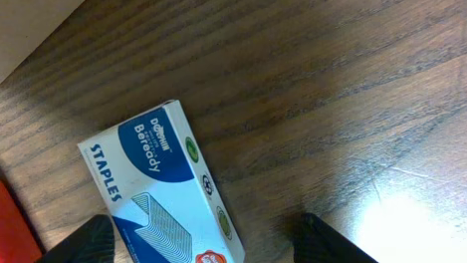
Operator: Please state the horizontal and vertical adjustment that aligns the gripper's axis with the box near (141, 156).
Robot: left 0.6 inches; up 1.1 inches
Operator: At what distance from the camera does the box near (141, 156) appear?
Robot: 3.4 inches
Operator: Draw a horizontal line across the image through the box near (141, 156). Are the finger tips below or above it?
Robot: below
